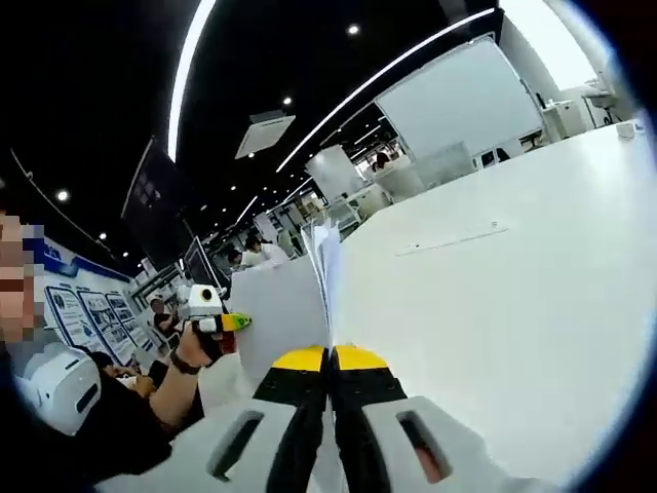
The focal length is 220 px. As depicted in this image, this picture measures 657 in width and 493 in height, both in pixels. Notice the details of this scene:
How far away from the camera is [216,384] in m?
0.411

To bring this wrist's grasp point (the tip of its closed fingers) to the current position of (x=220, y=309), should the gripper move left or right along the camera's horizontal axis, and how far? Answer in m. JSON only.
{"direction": "left", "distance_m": 0.228}

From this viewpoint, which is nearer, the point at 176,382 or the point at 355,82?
the point at 176,382

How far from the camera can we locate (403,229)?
2.194ft

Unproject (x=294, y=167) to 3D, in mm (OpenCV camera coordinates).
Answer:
(-876, -2054, 5132)

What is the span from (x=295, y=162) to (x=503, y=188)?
17.199 ft

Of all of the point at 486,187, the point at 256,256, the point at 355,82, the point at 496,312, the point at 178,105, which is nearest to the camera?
the point at 496,312

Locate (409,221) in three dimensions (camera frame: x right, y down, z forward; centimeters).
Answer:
(28.1, -9.9, 71.9)

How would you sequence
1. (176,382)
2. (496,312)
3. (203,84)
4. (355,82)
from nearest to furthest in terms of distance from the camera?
(496,312) → (176,382) → (203,84) → (355,82)

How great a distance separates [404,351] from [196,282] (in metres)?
1.069

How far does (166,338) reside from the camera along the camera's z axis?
7.948 ft

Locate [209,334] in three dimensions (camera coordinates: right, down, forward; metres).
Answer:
(-0.223, 0.159, 0.339)

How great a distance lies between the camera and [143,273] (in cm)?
341.5

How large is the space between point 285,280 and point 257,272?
0.058 m

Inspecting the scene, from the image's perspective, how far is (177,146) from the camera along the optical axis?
1892mm

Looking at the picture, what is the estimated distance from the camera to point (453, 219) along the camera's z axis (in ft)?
1.640

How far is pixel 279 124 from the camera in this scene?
120.85 inches

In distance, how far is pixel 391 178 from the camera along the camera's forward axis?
7.272 ft

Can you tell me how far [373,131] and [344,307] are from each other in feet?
18.568

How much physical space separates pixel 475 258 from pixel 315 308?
279 millimetres

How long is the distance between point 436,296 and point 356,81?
15.079 feet

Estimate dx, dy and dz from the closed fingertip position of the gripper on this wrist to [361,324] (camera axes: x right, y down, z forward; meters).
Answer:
(0.046, 0.074, 0.230)

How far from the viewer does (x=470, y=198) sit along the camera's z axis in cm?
53.8

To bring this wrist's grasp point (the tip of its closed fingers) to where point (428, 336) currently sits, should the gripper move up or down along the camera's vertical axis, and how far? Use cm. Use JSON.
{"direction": "down", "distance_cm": 5.6}

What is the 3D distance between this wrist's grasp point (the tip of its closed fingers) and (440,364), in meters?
0.146

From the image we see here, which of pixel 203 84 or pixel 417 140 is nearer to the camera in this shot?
pixel 417 140

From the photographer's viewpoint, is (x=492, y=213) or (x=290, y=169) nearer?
(x=492, y=213)
